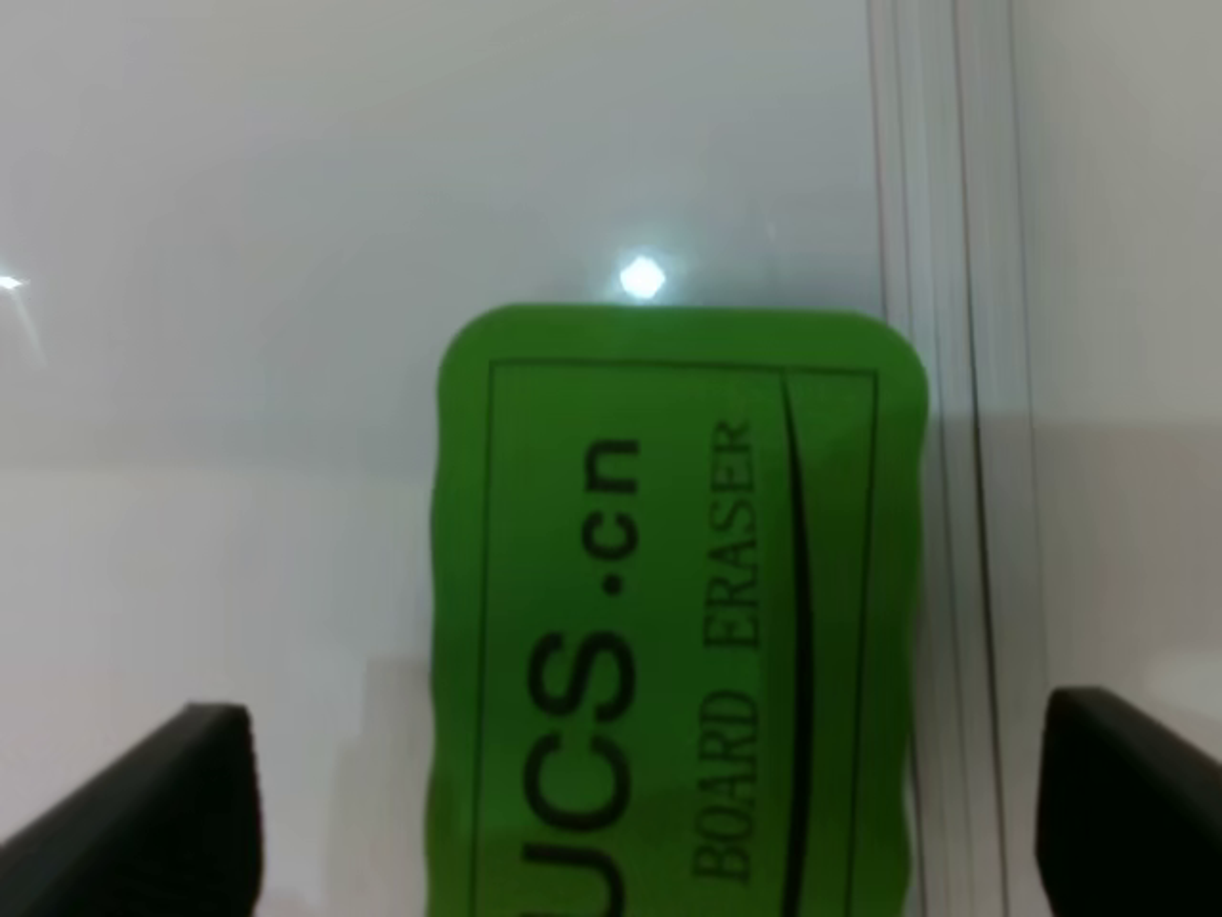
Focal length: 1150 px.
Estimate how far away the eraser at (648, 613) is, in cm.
14.9
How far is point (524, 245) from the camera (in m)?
0.171
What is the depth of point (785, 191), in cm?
16.6
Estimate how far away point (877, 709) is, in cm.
14.6
